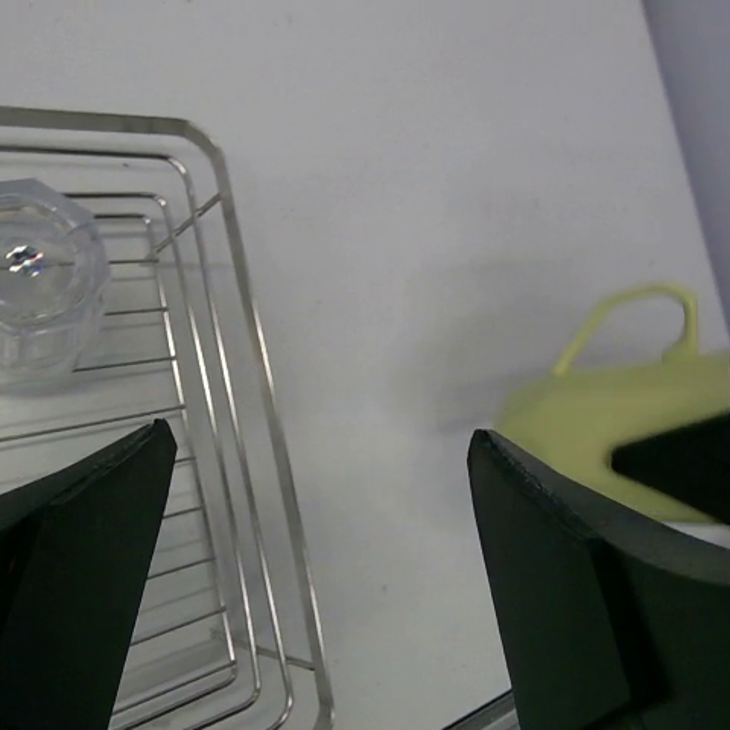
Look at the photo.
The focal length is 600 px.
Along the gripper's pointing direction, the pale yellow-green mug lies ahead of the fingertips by 10 centimetres.
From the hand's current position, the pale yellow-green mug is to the right.
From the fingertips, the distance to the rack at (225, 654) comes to 27 centimetres.
